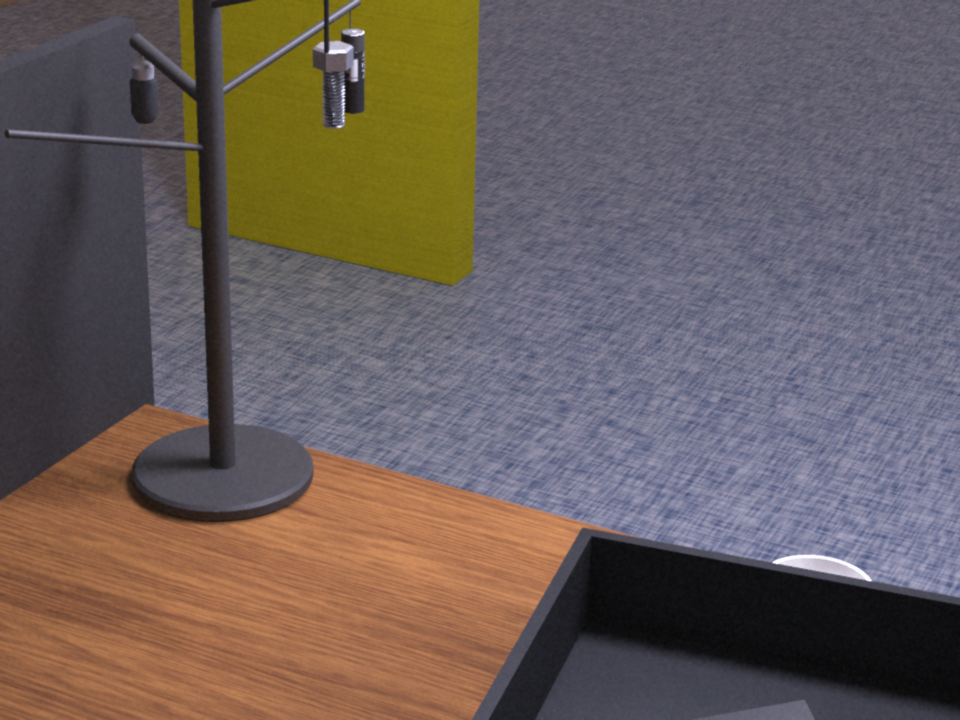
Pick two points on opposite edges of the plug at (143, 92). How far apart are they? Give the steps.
True span ≈ 4.9 cm
Endpoints: (142, 61), (145, 123)
Apparent span = √((145 − 142)² + (123 − 61)²) = 62 px
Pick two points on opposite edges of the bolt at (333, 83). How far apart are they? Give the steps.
True span ≈ 6.2 cm
Endpoints: (333, 41), (333, 128)
Apparent span = 128 − 41 = 87 px
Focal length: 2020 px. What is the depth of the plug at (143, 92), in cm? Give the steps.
Distance from the camera = focal length × true span / apparent span = 2020 × 4.9 / 62 = 159.6 cm
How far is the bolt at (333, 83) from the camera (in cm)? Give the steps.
Distance from the camera = focal length × true span / apparent span = 2020 × 6.2 / 87 = 144.0 cm
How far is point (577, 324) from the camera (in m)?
3.566
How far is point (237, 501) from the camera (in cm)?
159.9
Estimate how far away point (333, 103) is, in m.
1.420
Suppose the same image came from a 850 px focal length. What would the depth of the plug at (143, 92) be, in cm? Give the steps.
Distance from the camera = focal length × true span / apparent span = 850 × 4.9 / 62 = 67.2 cm
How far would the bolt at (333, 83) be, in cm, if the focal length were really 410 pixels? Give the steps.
Distance from the camera = focal length × true span / apparent span = 410 × 6.2 / 87 = 29.2 cm
